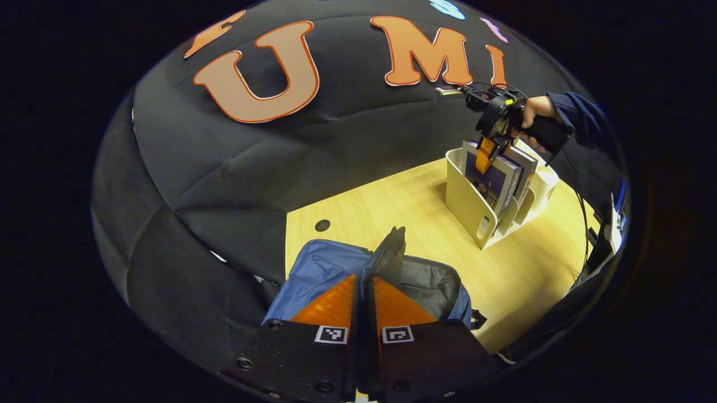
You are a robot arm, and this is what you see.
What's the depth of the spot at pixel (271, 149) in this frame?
Approx. 467 millimeters
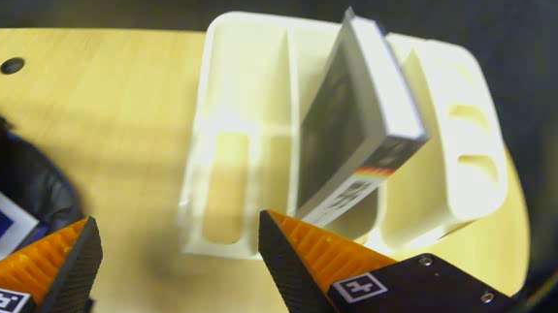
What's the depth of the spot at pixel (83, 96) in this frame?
Approx. 408 millimeters
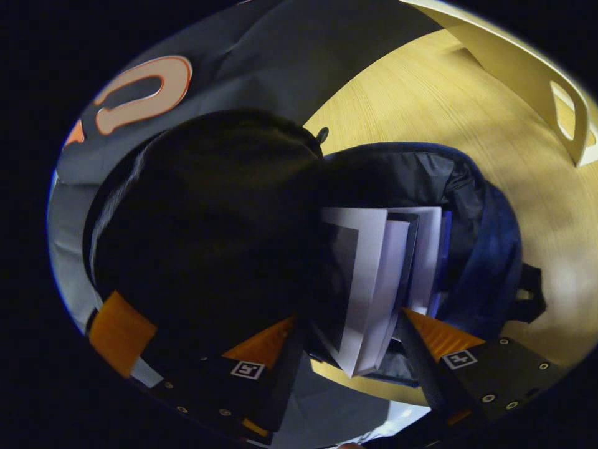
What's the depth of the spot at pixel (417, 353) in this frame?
Approx. 70 millimeters
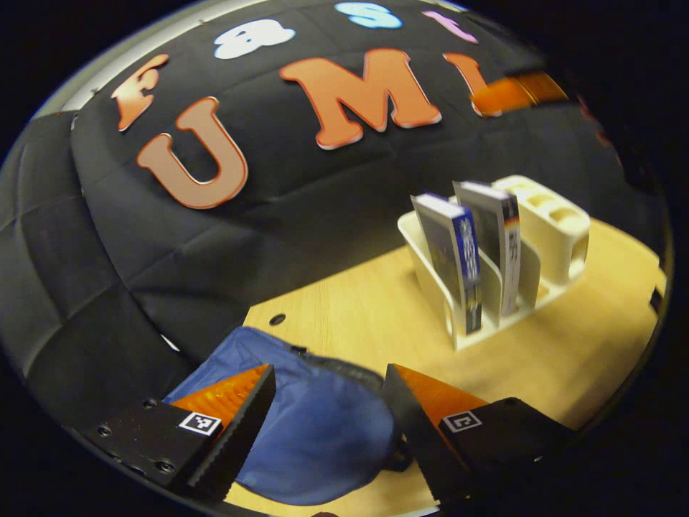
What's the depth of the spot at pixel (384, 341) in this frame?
Approx. 442 millimeters
